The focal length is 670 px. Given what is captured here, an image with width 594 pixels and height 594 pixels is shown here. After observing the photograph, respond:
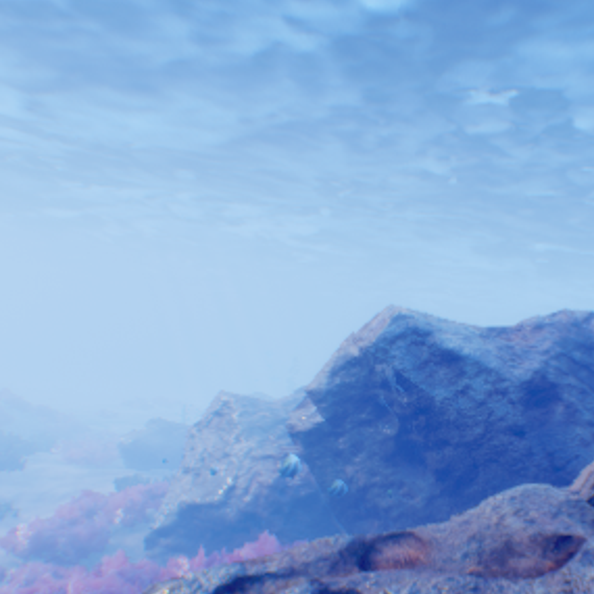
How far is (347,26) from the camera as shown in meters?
17.9

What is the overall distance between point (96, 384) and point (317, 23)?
57289mm

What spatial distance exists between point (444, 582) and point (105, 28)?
19.5 meters

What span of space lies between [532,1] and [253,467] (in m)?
11.6

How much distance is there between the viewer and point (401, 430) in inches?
369

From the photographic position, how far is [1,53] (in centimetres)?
2398

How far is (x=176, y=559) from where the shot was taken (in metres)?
10.4

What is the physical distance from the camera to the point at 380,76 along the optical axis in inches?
799

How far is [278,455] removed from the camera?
12686mm

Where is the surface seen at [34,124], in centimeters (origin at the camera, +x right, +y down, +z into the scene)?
(-993, -647, 3101)

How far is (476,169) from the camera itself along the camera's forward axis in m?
27.1

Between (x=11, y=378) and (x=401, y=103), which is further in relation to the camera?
(x=11, y=378)

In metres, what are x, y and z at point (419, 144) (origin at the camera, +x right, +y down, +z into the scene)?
(4.72, -5.44, 25.37)

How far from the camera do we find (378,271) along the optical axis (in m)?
59.4

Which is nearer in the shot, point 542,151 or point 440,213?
point 542,151

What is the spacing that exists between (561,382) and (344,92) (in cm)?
1542

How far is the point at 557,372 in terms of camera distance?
340 inches

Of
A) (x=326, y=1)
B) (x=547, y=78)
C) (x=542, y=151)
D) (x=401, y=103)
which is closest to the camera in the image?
(x=326, y=1)

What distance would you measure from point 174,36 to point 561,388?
15.8 meters

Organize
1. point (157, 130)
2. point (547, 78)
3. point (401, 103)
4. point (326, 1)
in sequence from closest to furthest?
point (326, 1)
point (547, 78)
point (401, 103)
point (157, 130)

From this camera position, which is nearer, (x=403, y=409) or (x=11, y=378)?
(x=403, y=409)

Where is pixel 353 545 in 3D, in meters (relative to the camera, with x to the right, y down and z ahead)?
(0.46, 2.06, 5.29)

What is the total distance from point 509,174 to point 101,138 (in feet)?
55.8
